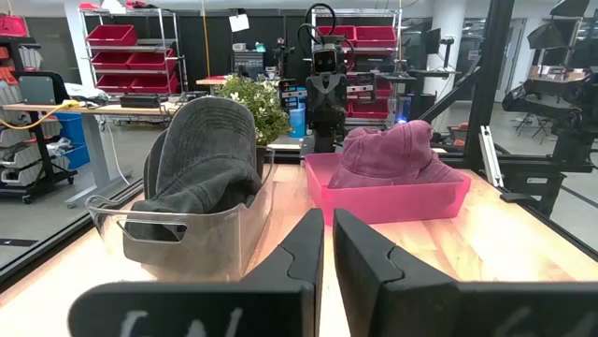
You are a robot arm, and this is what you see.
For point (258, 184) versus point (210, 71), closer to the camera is point (258, 184).
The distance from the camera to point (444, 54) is 15.0 feet.
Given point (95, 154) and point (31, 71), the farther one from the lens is point (95, 154).
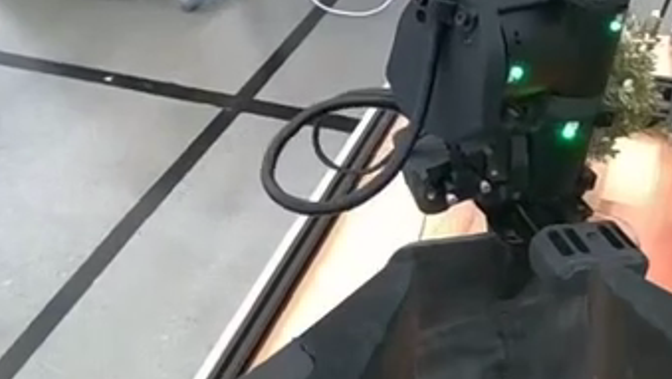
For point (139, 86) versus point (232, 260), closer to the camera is point (232, 260).
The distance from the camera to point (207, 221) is 6.5 feet.
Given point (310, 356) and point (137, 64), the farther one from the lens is point (137, 64).
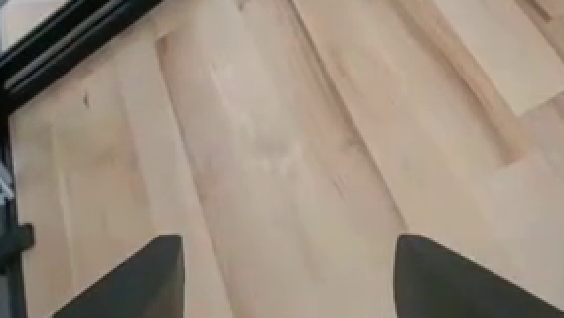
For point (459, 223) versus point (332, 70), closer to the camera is point (459, 223).
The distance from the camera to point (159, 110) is 1.9 feet.
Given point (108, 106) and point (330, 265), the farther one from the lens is point (108, 106).
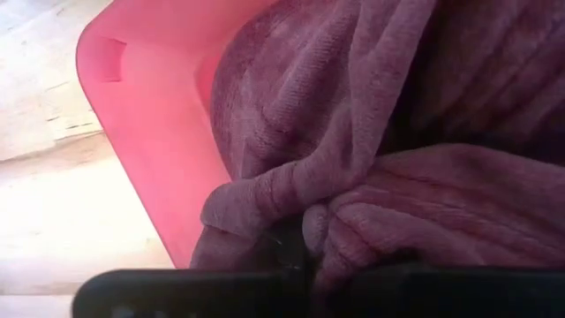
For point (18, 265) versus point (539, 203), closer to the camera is point (539, 203).
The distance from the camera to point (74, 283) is 0.9 feet.
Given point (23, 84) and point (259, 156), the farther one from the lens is point (23, 84).
